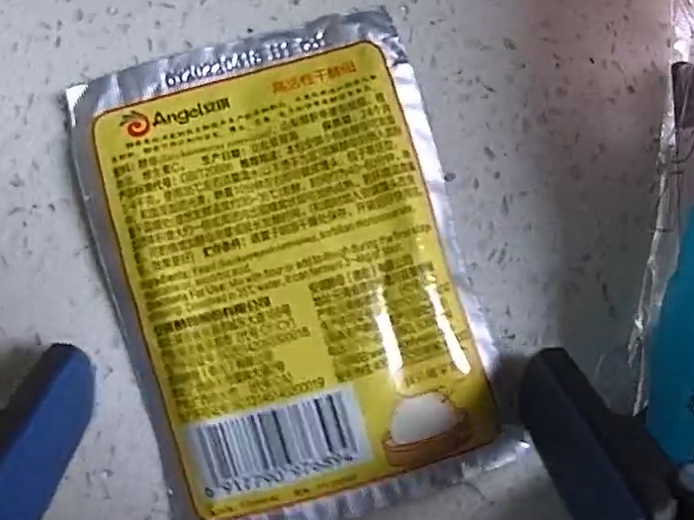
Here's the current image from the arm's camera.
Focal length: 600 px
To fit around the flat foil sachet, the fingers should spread 6.9 cm.
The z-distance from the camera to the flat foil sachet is 11.7 cm.
